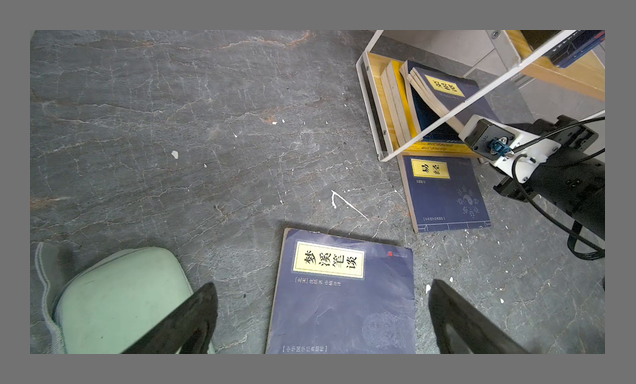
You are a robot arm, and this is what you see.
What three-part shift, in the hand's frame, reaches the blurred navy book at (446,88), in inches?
Right 8 inches, then up 2 inches, then forward 12 inches
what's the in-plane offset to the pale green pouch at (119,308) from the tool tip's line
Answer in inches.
Left 6 inches, then down 3 inches
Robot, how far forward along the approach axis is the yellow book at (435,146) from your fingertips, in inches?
About 11 inches
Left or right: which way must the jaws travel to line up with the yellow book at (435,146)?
Right
